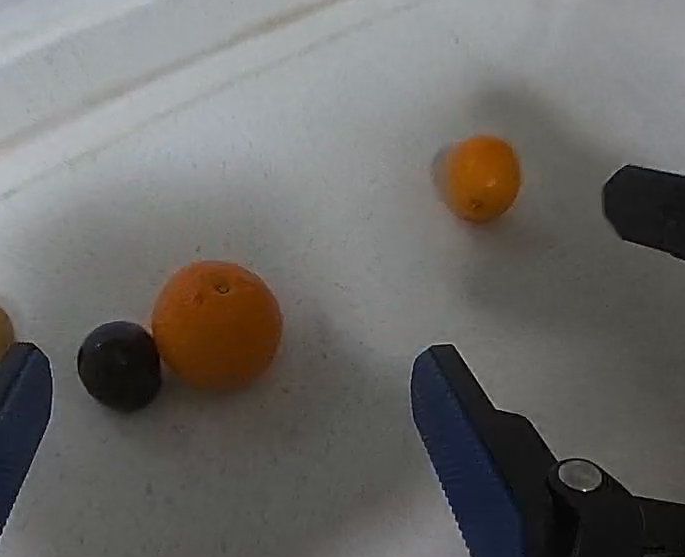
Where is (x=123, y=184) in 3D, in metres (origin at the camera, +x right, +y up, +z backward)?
(-0.090, 0.038, -0.241)

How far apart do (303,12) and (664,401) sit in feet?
0.886

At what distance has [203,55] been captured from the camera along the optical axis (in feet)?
0.964

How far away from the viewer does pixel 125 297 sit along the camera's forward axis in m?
0.210

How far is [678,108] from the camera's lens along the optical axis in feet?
1.049

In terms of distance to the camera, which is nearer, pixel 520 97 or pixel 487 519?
pixel 487 519

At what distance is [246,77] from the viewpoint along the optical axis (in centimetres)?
29.0

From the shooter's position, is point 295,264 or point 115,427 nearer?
point 115,427

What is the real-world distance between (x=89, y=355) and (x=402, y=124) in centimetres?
17.8

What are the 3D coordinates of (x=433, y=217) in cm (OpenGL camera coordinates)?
(3.7, 2.4, -24.9)

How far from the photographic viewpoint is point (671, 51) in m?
0.361

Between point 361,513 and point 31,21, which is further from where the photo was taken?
point 31,21

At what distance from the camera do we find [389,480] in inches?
7.23

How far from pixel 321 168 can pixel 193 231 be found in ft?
0.205

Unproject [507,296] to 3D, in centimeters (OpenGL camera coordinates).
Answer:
(6.3, -0.8, -22.9)

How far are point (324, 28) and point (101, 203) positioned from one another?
6.55 inches

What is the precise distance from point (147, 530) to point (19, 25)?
8.23 inches

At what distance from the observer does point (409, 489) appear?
0.598ft

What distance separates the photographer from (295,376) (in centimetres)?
20.1

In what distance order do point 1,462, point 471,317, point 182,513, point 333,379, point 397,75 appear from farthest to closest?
point 397,75
point 471,317
point 333,379
point 182,513
point 1,462

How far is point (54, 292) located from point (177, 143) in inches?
3.51

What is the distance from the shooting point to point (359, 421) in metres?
0.194

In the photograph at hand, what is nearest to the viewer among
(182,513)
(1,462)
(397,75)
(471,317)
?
(1,462)
